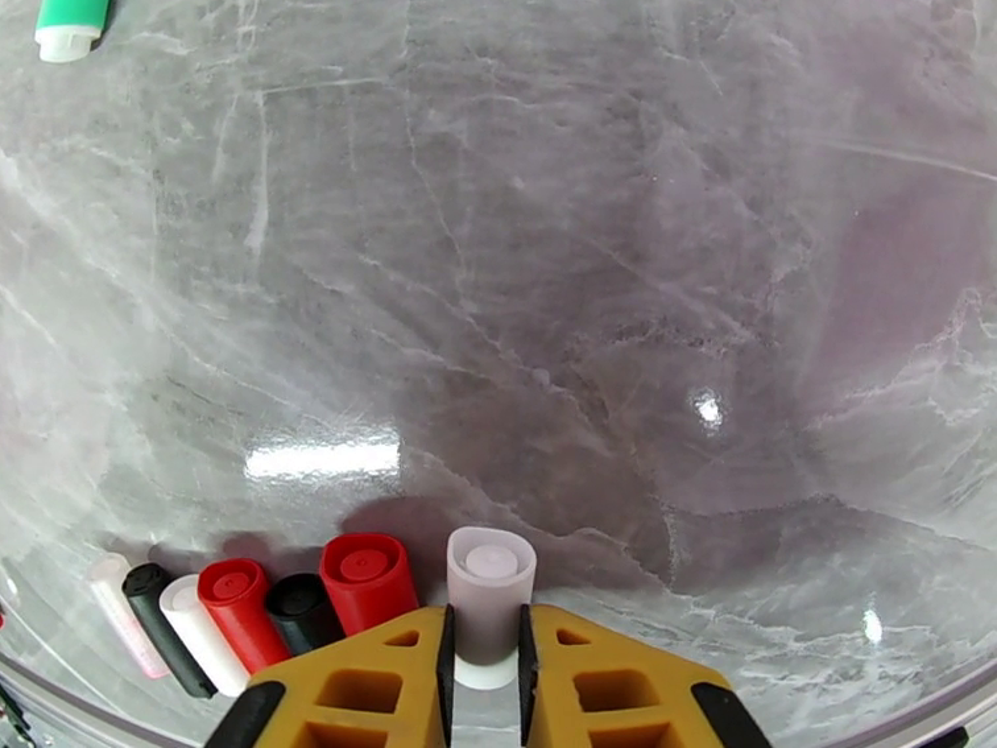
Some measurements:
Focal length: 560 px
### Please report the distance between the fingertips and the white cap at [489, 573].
Close to 13 mm.

